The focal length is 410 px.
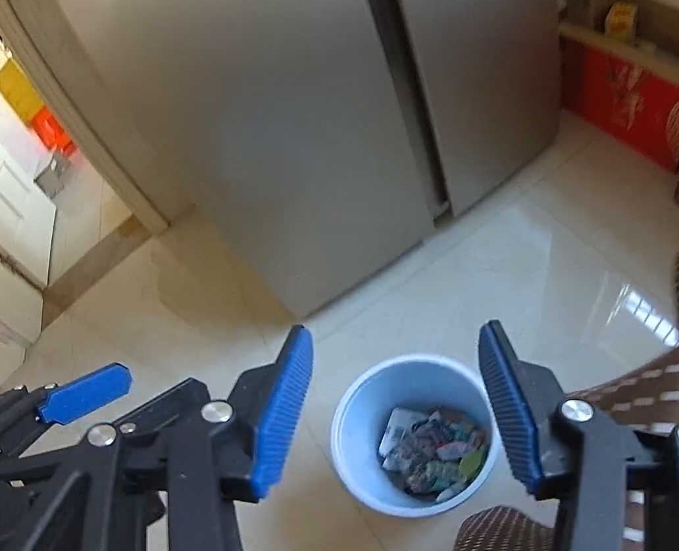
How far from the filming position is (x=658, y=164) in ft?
2.877

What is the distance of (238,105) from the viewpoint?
24.34 inches

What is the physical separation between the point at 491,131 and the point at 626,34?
539 mm

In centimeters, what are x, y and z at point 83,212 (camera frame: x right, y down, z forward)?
(-139.0, -29.1, 184.5)

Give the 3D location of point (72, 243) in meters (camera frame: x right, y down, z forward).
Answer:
(-1.331, -0.112, 1.677)

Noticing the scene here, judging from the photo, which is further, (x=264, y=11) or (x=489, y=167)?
(x=489, y=167)

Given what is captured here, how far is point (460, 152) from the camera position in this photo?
3.079 feet

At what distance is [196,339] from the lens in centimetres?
106.1

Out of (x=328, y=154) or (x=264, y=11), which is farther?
(x=328, y=154)

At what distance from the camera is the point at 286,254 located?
0.898 meters

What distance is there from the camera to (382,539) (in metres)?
0.647

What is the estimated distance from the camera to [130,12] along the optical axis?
0.426 metres

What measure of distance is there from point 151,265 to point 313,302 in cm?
67.8

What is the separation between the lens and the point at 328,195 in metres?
0.843

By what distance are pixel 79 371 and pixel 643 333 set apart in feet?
5.403

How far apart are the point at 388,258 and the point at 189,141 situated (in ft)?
1.992

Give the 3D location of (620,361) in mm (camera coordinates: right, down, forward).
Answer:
(554, 193, 659)

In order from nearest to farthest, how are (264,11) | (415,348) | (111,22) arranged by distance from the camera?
(111,22), (264,11), (415,348)

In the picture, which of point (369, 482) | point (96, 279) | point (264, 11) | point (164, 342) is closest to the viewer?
point (264, 11)

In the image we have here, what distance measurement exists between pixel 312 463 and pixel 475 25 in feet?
3.224

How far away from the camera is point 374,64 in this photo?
26.75 inches

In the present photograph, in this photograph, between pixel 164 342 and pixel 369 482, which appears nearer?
pixel 369 482

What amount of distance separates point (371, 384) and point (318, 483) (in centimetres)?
25.5
